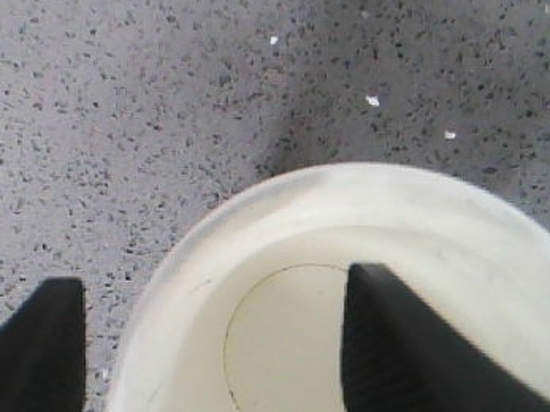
1. Pixel (278, 13): less than 700 mm from camera? Write 1 for yes and 0 for no.
1
2. Pixel (106, 135) — depth? Give it in mm.
256 mm from the camera.
3. Tell me how far into the scene pixel (21, 406) sits, measured from the camera. Give it in mm.
I'd say 84 mm.
4. i need the depth for pixel (320, 205)
Give it in mm.
It's roughly 149 mm from the lens.
5. Any idea how far pixel (435, 118) is from pixel (21, 406)? Give it in mm.
~202 mm
6. How far are pixel (547, 41) and pixel (278, 13) from each other? Give it in mm.
89 mm or so.
7. Compute the depth of pixel (500, 192) in camera coordinates. Give it in mm.
Looks like 260 mm.
